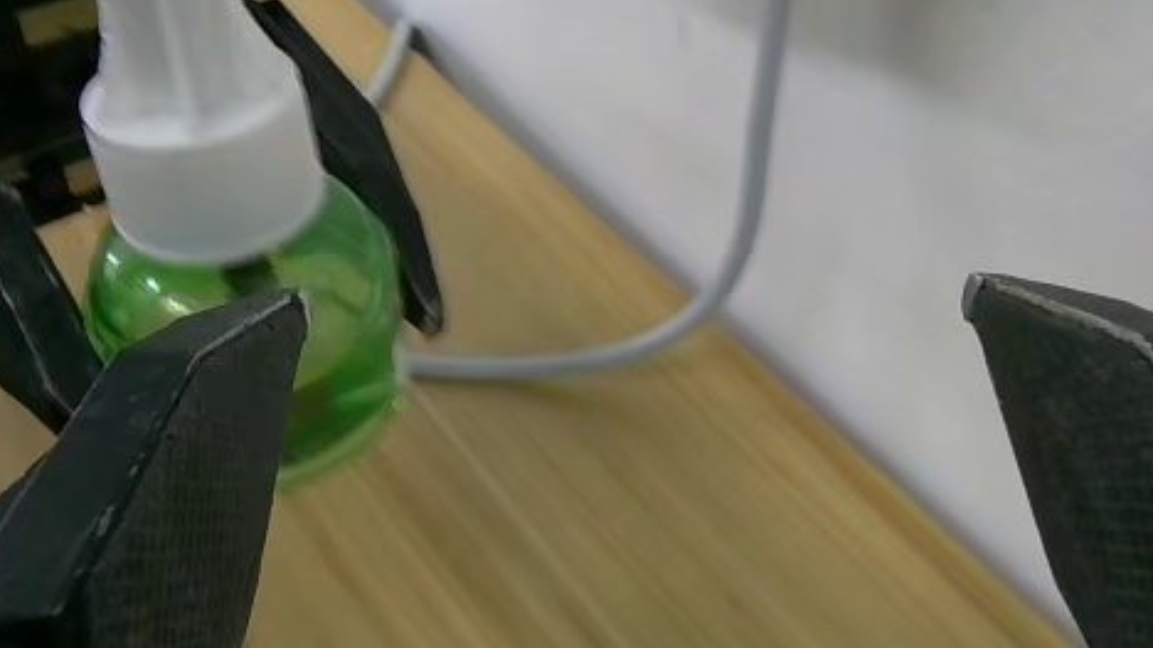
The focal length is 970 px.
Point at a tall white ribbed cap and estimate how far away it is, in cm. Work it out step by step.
Pixel: (195, 104)
Edges: (81, 106), (285, 55)
Size in the image = sqrt((285 - 81)**2 + (106 - 55)**2) = 210 px
True size ~ 2.5 cm
Distance from the camera = focal length * true size / size in the image = 970 * 2.5 / 210 = 11.5 cm
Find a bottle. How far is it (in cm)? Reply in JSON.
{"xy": [227, 213], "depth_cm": 12.0}
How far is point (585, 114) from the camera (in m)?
0.377
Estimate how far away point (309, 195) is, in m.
0.128
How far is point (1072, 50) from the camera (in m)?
0.206
